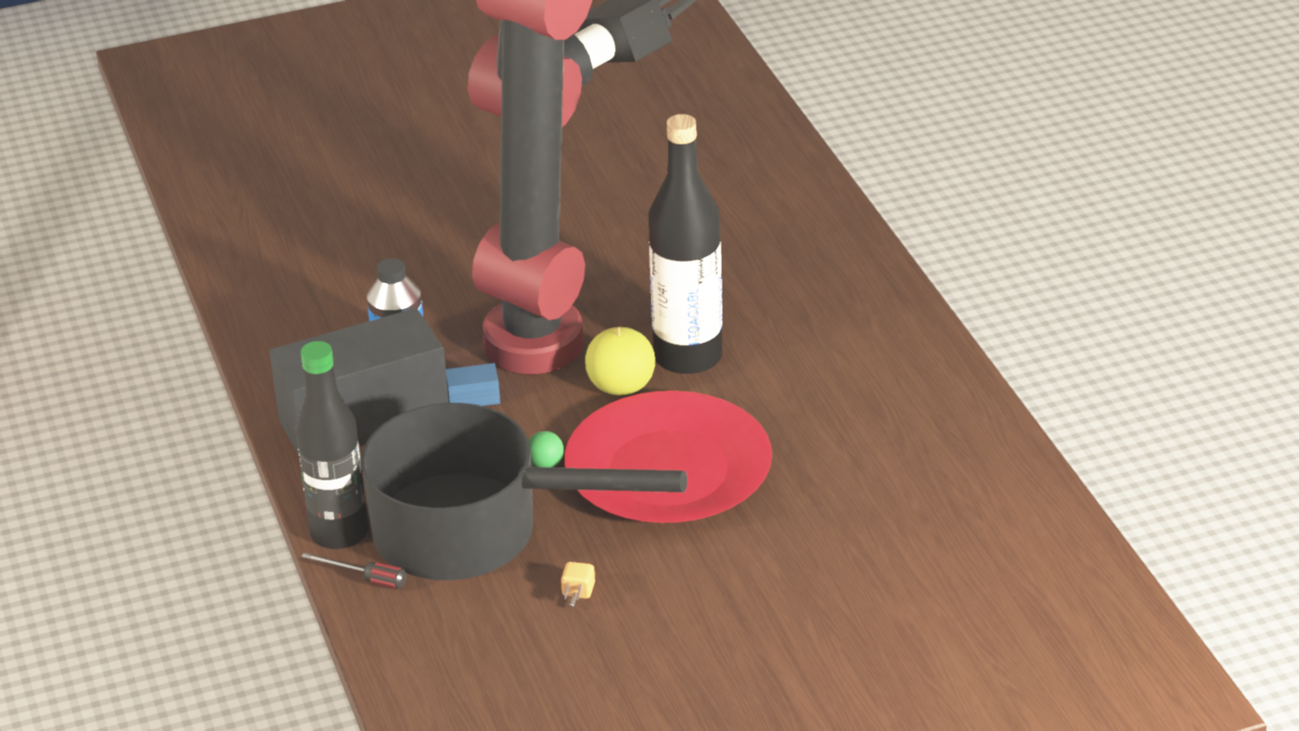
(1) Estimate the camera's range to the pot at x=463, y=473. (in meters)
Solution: Roughly 2.99 metres
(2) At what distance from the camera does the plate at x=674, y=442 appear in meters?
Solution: Roughly 3.03 metres
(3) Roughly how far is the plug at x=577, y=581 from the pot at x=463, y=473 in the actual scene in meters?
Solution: Roughly 0.23 metres
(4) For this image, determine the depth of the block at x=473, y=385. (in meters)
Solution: Roughly 3.07 metres
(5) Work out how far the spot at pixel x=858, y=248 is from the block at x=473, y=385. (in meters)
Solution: Roughly 0.51 metres
